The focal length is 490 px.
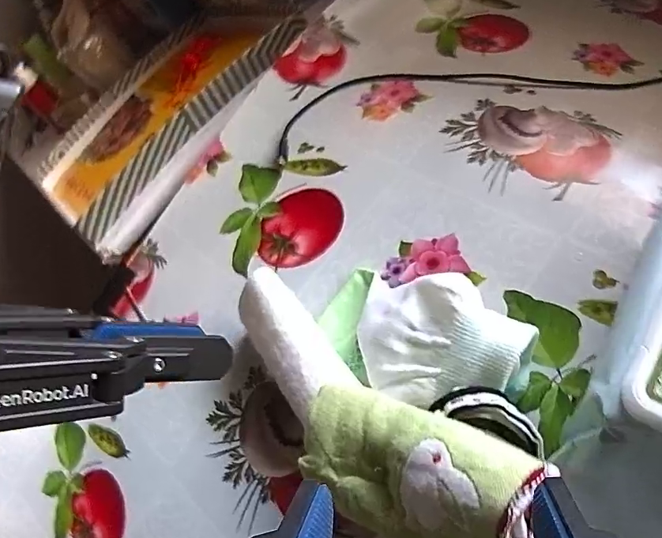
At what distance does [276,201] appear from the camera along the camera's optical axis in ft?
1.21

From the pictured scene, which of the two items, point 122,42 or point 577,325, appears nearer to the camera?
point 577,325

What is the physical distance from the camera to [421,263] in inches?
11.39

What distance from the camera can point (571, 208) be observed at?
0.27 metres

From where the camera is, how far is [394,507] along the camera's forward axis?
17.9 centimetres

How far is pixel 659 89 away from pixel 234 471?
1.340 feet

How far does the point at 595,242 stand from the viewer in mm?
253

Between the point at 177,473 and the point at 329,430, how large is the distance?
5.55 inches

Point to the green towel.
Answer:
(423, 476)

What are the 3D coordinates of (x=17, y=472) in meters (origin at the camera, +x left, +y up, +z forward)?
(0.289, -0.155, 0.340)

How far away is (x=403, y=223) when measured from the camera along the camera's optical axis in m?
0.31

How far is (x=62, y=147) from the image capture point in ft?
1.91

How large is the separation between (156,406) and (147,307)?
3.40 inches

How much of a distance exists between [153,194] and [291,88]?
0.17m

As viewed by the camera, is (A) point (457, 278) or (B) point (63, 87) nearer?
(A) point (457, 278)

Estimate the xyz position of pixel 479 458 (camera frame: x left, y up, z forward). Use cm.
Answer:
(-5.1, -6.5, 15.4)

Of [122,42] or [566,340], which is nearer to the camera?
[566,340]

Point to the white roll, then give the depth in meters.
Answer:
(288, 342), 0.251 meters

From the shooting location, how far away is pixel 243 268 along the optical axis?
0.34m
